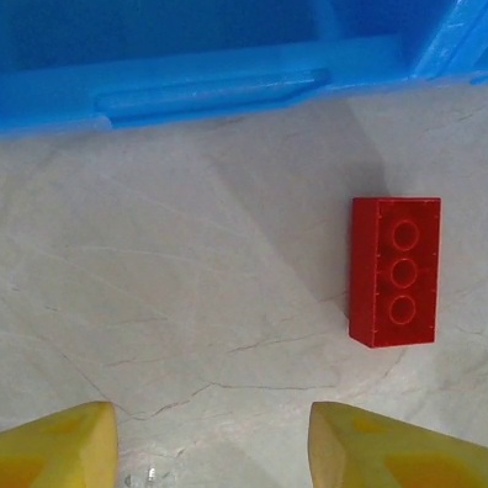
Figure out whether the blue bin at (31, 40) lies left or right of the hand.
Left.
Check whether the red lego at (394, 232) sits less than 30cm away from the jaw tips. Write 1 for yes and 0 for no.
1
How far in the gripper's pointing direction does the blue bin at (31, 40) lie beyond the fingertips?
About 13.0cm.
